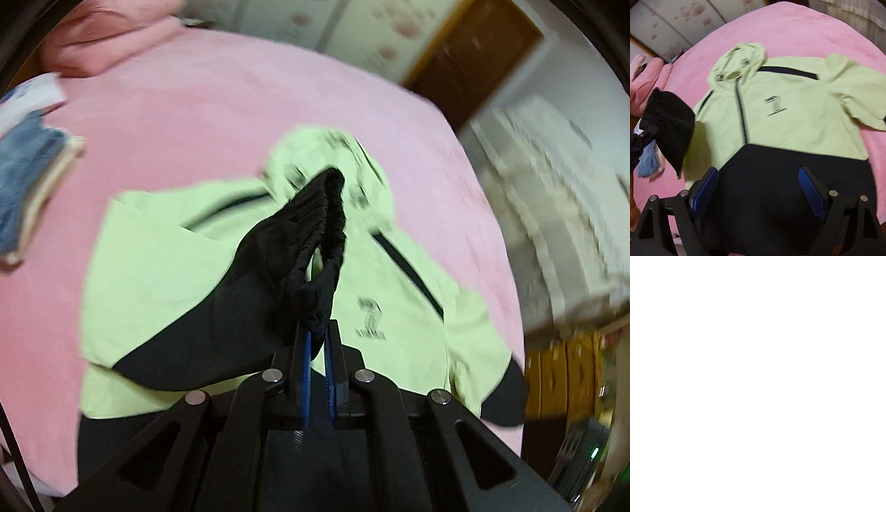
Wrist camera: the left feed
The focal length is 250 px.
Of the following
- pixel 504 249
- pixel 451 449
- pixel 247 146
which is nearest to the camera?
pixel 451 449

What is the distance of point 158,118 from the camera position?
387 millimetres

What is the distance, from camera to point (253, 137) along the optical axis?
438 millimetres

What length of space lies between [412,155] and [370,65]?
1489 mm

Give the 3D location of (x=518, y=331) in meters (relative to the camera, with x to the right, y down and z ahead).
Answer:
(0.533, 0.190, 0.459)

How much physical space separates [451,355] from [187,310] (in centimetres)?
39.5

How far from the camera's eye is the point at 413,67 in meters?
1.47

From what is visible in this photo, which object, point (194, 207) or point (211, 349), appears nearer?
point (211, 349)

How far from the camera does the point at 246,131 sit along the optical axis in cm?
44.1

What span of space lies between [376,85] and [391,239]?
0.94m

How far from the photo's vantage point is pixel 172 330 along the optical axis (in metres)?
0.22

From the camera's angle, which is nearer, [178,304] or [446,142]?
[178,304]

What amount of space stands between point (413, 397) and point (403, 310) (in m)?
0.32

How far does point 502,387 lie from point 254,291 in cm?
54.6

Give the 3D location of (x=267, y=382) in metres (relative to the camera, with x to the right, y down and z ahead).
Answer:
(-0.015, 0.041, 0.071)

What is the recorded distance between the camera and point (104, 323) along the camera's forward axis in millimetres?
192

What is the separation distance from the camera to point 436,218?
518 millimetres

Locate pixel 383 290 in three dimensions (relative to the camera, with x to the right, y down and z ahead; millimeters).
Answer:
(105, 51, 369)

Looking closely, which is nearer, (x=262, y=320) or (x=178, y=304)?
(x=262, y=320)

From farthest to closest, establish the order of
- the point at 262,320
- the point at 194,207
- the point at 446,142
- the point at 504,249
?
the point at 446,142 → the point at 504,249 → the point at 194,207 → the point at 262,320

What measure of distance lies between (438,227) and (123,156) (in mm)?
652

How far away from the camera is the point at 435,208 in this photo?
539 mm

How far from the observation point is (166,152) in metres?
0.35
